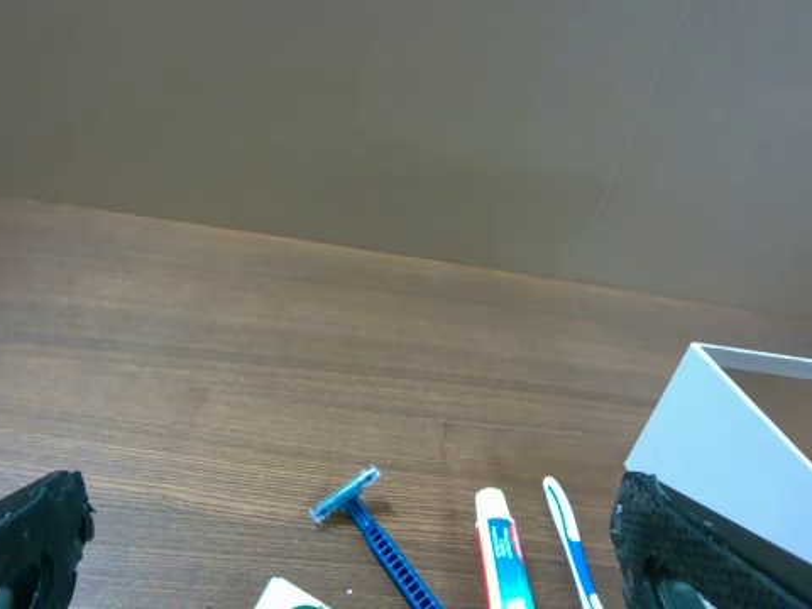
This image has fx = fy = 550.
Find the left/right offset of the toothbrush at (564, 518) relative to the tips of the gripper. [cm]
Answer:
right: 12.0 cm
Along the line the hand is pointing, how far ahead of the fingertips does the toothbrush at (564, 518) lie? [cm]
Answer:
15.5 cm
gripper cam: up or down to line up with the toothbrush at (564, 518)?
Answer:
down
